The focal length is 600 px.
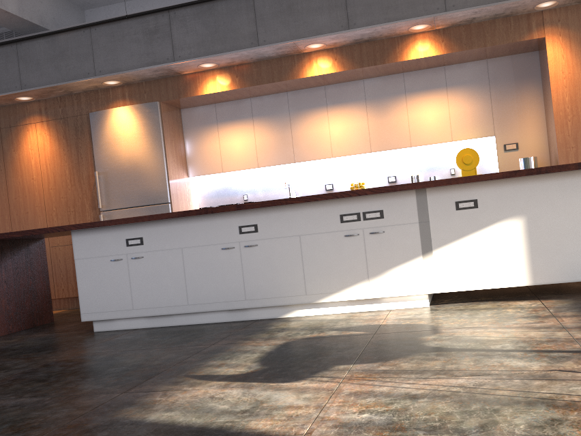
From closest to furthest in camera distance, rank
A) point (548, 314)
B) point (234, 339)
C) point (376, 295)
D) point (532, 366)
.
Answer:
1. point (532, 366)
2. point (548, 314)
3. point (234, 339)
4. point (376, 295)

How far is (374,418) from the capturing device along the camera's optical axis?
2.15 meters

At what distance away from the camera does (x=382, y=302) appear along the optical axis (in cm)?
473

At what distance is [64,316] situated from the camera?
7.13 m

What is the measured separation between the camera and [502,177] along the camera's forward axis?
431cm

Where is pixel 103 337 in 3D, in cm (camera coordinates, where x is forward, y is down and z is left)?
(503, 98, 154)

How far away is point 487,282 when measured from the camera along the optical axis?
4458mm

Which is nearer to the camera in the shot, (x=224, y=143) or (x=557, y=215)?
(x=557, y=215)

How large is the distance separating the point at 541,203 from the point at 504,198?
26 centimetres

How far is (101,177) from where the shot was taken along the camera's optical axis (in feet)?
25.2

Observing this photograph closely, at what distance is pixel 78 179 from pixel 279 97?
9.04ft

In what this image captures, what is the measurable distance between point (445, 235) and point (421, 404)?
2.46 meters

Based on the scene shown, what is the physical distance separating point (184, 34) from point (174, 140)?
1407mm

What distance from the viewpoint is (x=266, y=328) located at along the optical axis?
14.7 ft

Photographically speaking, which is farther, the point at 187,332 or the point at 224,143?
the point at 224,143

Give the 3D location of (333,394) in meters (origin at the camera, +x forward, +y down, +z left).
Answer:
(2.52, 0.75, -0.18)

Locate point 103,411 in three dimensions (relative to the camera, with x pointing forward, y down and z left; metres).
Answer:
(2.70, 0.86, 0.83)

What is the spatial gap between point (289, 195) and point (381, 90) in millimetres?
1737

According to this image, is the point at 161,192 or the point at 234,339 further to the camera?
the point at 161,192

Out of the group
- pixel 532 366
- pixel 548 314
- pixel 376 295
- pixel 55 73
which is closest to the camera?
pixel 532 366

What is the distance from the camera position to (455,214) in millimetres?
4519

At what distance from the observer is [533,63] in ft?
22.4

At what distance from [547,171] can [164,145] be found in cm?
472
